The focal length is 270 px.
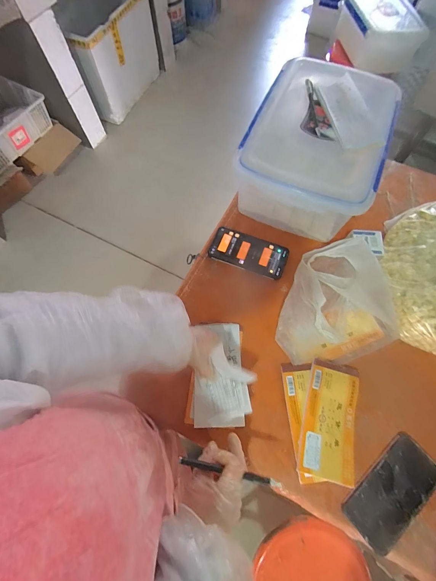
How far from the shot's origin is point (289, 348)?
472 mm

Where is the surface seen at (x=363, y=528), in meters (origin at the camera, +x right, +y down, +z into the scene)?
(0.211, 0.346, 0.388)

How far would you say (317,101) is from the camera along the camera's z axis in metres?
0.53

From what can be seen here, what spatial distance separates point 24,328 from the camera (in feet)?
0.81

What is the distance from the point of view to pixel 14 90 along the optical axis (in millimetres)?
1464

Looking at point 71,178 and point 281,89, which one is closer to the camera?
point 281,89

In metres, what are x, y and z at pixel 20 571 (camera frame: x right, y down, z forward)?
(-0.105, 0.150, 0.143)

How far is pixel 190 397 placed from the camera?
454 millimetres

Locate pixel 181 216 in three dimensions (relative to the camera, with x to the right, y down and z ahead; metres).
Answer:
(-0.221, -0.455, 1.642)

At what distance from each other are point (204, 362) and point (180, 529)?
19.6 centimetres

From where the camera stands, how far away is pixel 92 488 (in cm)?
20.8

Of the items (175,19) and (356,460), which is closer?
(356,460)

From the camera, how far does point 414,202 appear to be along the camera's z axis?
63.6 cm

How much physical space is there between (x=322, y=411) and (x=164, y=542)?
11.49 inches

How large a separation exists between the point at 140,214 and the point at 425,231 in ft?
4.98

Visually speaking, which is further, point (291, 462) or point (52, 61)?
point (52, 61)

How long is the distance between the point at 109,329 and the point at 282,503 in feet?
3.89

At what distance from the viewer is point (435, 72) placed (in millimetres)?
1209

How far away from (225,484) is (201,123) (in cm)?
197.3

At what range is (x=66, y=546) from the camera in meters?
0.17

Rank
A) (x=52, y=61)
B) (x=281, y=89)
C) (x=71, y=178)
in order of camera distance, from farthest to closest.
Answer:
(x=71, y=178)
(x=52, y=61)
(x=281, y=89)

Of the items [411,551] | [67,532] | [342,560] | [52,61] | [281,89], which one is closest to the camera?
[67,532]

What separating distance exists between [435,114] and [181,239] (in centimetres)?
144.2
